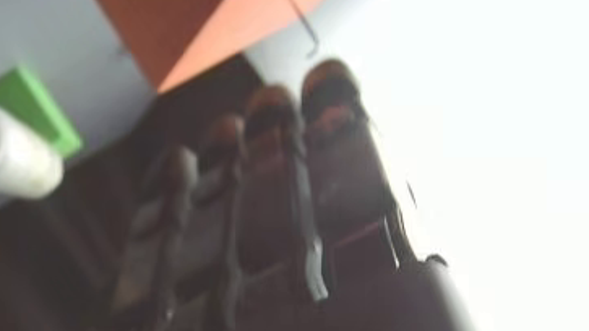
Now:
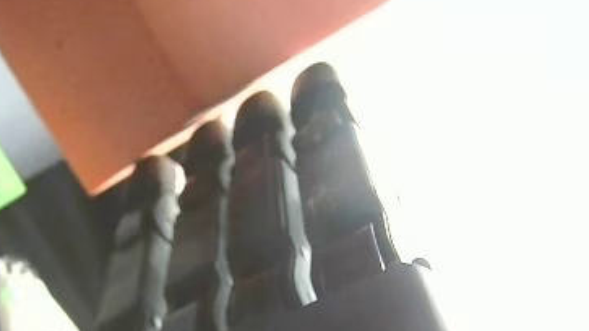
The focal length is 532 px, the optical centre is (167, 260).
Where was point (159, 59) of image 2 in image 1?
out of view
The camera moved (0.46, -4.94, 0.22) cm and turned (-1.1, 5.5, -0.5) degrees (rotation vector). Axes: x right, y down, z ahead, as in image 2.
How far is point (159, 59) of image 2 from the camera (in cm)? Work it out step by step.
In image 1: out of view, so can't triangulate
Depth ≈ 15.8 cm
